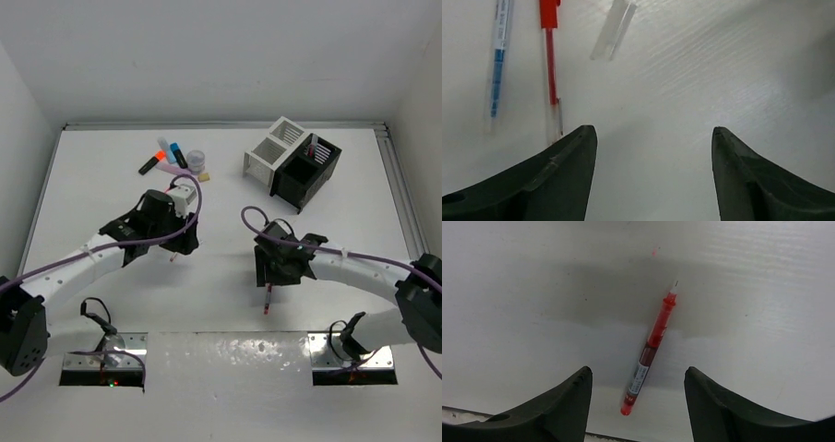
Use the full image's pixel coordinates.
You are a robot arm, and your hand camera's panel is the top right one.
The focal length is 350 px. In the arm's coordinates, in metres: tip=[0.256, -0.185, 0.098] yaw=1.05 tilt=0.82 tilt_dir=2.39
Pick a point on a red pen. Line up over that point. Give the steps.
Red pen: pixel (547, 8)
Going straight down, the gripper lands at: (624, 103)
Gap right in the image ~ -0.049 m
Gap up in the image ~ 0.063 m
Image right, in the arm's axes = (cos(yaw), sin(yaw)) = (cos(1.05), sin(1.05)) = (0.498, 0.867)
Image up, in the arm's axes = (-sin(yaw), cos(yaw)) = (-0.867, 0.498)
Move = gap right * image right + gap up * image up = -0.049 * (0.498, 0.867) + 0.063 * (-0.867, 0.498) = (-0.079, -0.011) m
New position = tip + move = (0.256, -0.185) + (-0.079, -0.011) = (0.177, -0.196) m
Length of the move = sqrt((-0.079)**2 + (-0.011)**2) = 0.080 m
Lined up before the move (within 0.02 m)? 0.080 >= 0.02, so no
